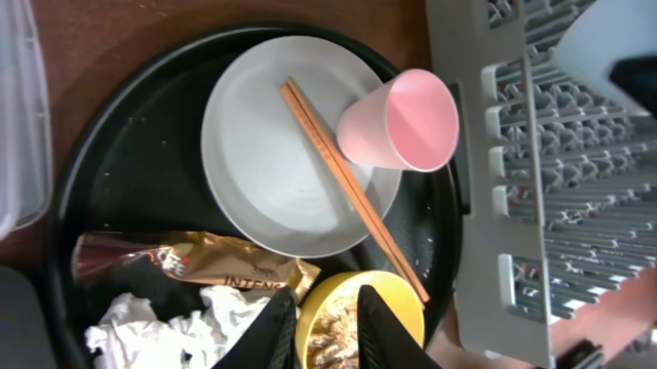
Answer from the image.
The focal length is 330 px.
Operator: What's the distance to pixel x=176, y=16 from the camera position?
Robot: approximately 25.4 cm
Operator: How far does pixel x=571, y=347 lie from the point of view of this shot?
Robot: approximately 52.0 cm
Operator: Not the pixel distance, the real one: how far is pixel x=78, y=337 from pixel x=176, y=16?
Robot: approximately 23.3 cm
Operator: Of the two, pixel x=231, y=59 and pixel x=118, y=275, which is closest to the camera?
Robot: pixel x=118, y=275
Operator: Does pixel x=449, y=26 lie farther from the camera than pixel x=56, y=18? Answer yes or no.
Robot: yes
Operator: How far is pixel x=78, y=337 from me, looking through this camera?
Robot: approximately 20.6 cm
